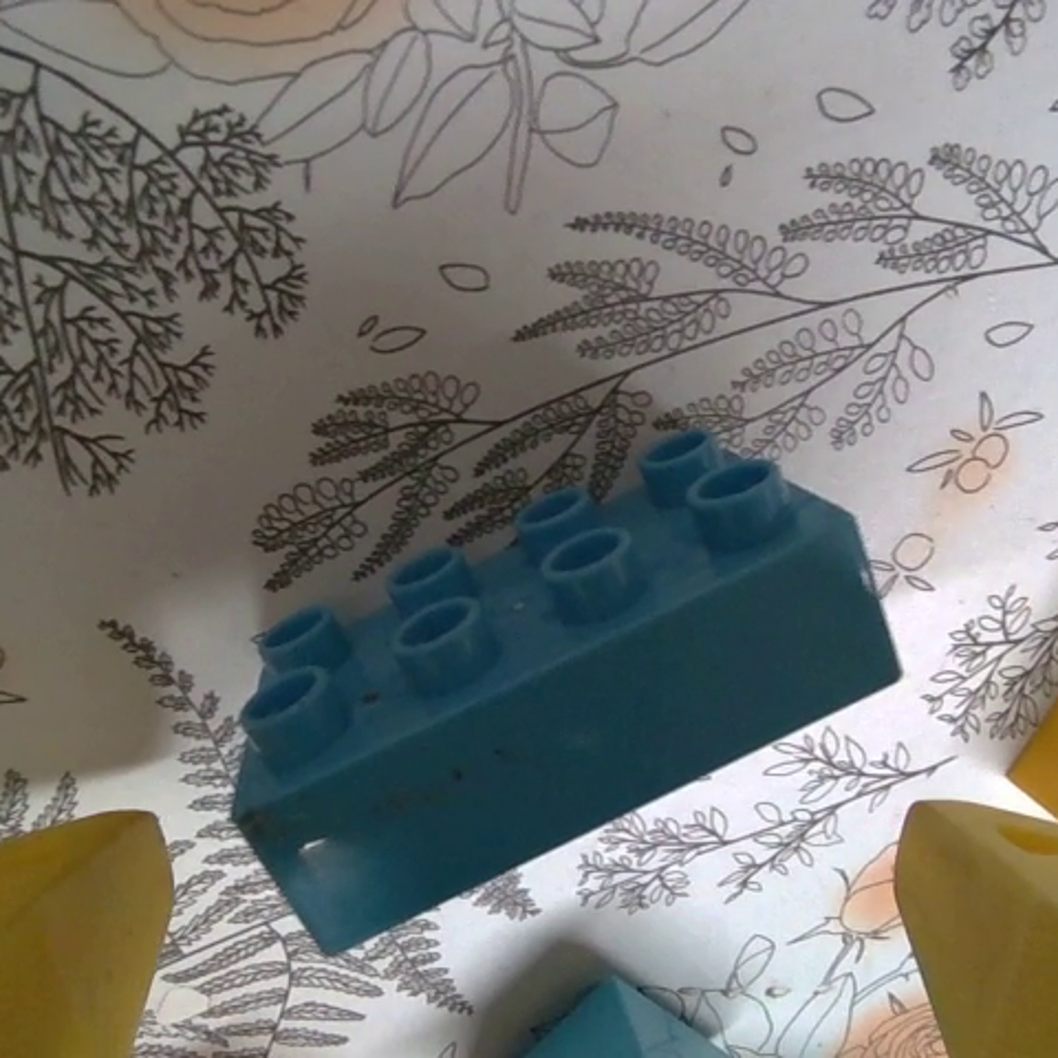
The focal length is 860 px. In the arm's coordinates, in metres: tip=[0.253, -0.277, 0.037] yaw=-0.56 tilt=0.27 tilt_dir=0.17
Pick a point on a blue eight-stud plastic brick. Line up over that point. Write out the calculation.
Blue eight-stud plastic brick: at (565, 684)
Spot straight below the gripper: (497, 742)
Gap right in the picture: about 0.002 m
Gap up in the picture: about 0.024 m
Picture right, in the arm's axes = (cos(yaw), sin(yaw)) = (cos(-0.56), sin(-0.56)) = (0.847, -0.531)
Picture up, in the arm's axes = (-sin(yaw), cos(yaw)) = (0.531, 0.847)
Move = gap right * picture right + gap up * picture up = 0.002 * (0.847, -0.531) + 0.024 * (0.531, 0.847) = (0.014, 0.019) m
Target = tip + move = (0.253, -0.277) + (0.014, 0.019) = (0.267, -0.258) m
Distance to move = sqrt(0.014^2 + 0.019^2) = 0.024 m
Lined up before the move (within 0.02 m)? 0.024 >= 0.02, so no
